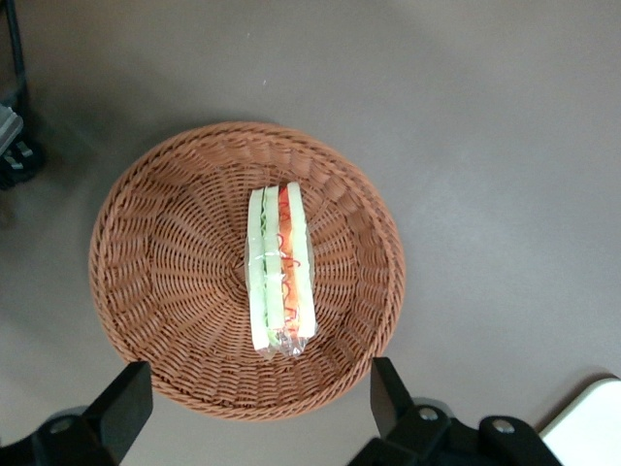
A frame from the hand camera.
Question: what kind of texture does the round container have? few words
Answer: woven wicker, in rings

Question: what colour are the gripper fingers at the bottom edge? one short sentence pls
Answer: The gripper fingers are black.

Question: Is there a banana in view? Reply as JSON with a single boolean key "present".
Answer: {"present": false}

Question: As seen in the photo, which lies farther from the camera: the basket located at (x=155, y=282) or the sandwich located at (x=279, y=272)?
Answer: the basket

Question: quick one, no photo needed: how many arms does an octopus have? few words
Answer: eight arms

